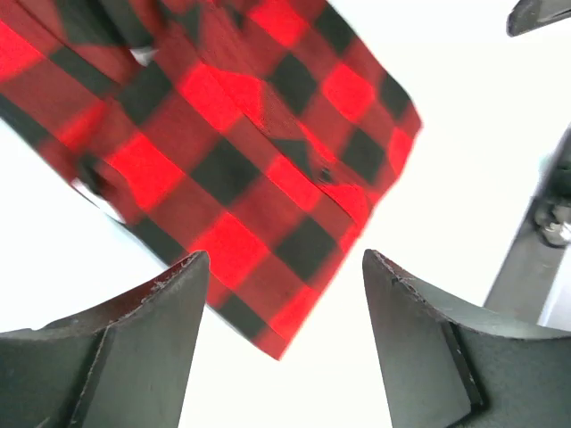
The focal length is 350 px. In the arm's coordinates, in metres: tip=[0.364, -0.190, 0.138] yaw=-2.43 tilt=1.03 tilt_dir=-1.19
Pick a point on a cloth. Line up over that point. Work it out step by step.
Cloth: at (251, 147)
Going straight down, the gripper lands at: (217, 246)
Offset right in the image ~ 0.021 m
Offset up in the image ~ 0.068 m
Image right, in the arm's axes = (cos(yaw), sin(yaw)) = (cos(-2.43), sin(-2.43)) = (-0.757, -0.653)
Image up, in the arm's axes = (-sin(yaw), cos(yaw)) = (0.653, -0.757)
Move = offset right * image right + offset up * image up = 0.021 * (-0.757, -0.653) + 0.068 * (0.653, -0.757) = (0.029, -0.065) m
Target = tip + move = (0.364, -0.190) + (0.029, -0.065) = (0.393, -0.255) m
Length of the move = sqrt(0.029**2 + (-0.065)**2) = 0.071 m
Lined up before the move (within 0.02 m)? 0.071 >= 0.02, so no
